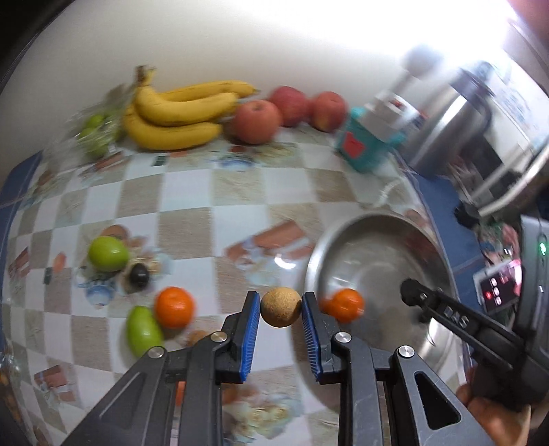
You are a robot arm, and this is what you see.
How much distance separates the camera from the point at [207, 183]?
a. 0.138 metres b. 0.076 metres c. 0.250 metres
c
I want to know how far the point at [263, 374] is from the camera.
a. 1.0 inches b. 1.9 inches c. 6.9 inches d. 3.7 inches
c
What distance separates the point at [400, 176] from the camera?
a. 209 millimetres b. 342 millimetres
b
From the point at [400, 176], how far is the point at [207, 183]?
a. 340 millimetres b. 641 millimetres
a
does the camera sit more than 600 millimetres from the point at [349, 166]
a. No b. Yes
a
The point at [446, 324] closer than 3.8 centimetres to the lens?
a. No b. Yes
a
